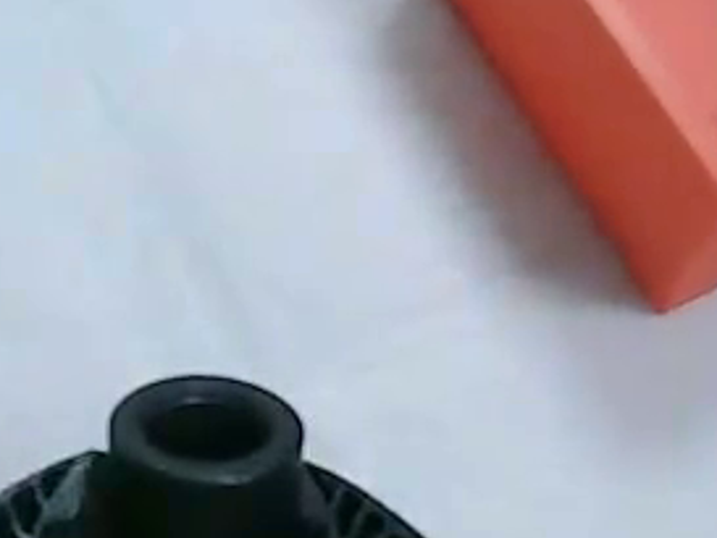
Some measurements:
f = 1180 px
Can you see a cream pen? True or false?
false
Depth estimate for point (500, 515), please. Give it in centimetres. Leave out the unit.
22.6
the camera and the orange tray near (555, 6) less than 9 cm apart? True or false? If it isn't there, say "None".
false
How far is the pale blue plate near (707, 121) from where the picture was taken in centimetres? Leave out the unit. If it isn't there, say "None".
None
